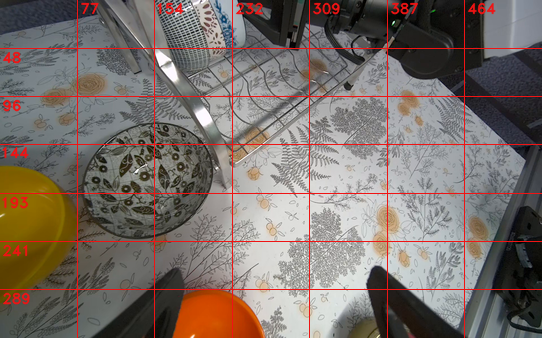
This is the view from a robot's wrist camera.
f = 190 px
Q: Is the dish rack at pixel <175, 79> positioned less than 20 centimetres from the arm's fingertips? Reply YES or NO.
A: YES
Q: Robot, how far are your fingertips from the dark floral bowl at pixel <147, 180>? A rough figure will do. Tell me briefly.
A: About 22 centimetres straight-line.
